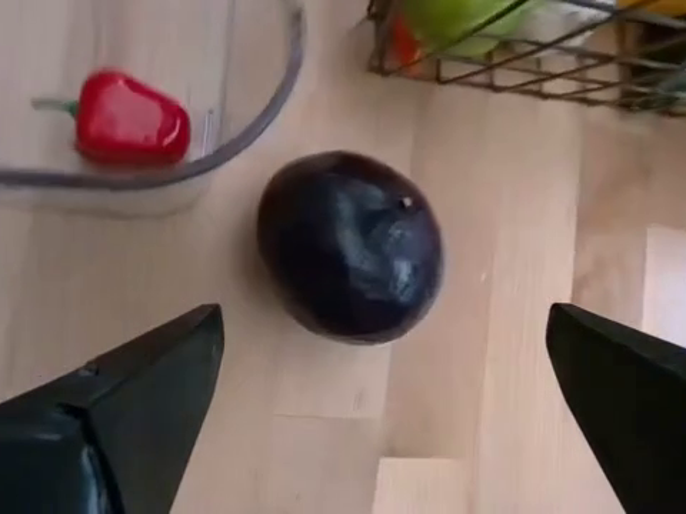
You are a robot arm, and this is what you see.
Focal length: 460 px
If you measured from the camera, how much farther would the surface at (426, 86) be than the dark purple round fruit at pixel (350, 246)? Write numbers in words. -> Seven centimetres
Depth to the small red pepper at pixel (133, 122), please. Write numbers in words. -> Fifteen centimetres
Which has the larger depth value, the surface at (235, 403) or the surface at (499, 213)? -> The surface at (499, 213)
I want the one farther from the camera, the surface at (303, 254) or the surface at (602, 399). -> The surface at (303, 254)
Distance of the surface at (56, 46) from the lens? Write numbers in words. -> Sixteen centimetres
